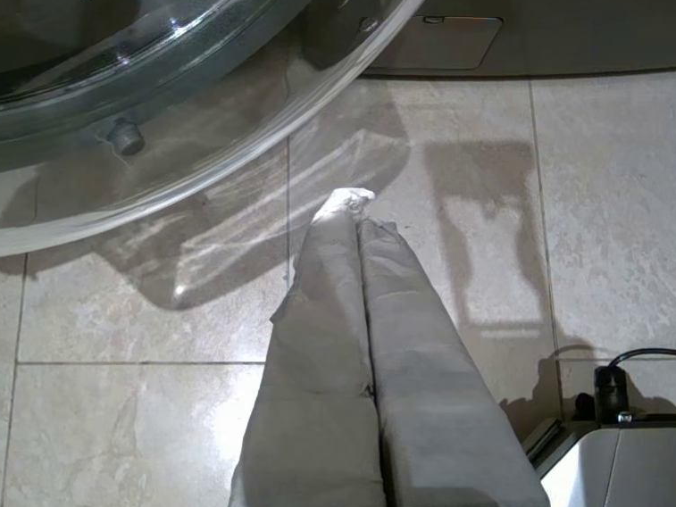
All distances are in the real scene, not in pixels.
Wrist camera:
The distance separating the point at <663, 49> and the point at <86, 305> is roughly 80.3 centimeters.
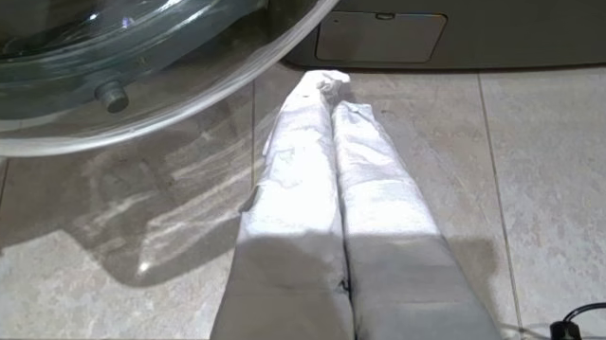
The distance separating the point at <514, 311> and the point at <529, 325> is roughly 2.4 centimeters.
